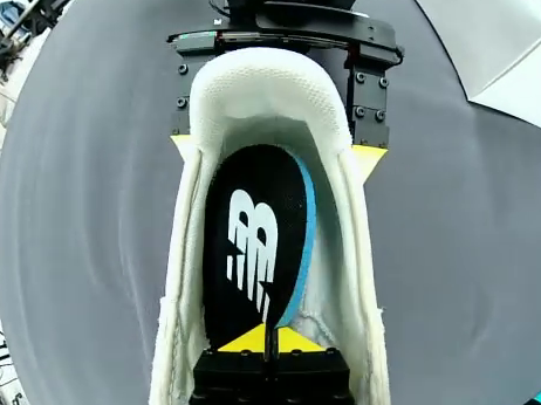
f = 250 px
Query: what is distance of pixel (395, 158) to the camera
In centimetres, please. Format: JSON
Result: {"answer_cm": 16.7}
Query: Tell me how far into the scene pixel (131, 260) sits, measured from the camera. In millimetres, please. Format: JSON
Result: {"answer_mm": 171}
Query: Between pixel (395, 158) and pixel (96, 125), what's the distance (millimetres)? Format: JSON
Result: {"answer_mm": 272}
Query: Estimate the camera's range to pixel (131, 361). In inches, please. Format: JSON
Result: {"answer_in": 6.2}
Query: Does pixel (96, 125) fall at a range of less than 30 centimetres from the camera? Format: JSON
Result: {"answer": true}
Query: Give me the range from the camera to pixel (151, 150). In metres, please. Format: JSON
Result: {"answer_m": 0.183}
